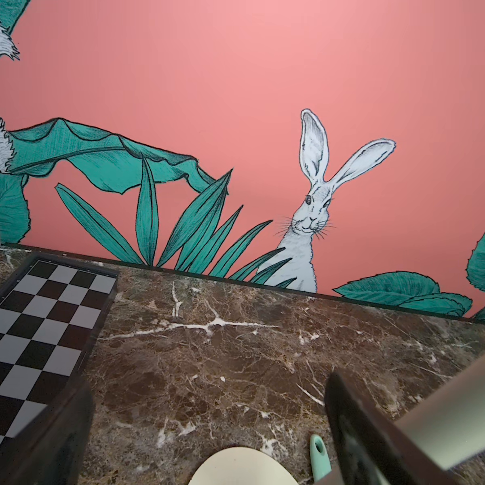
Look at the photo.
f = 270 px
Measured at the fingertips, my distance to the chessboard at (1, 369) is 268 mm.
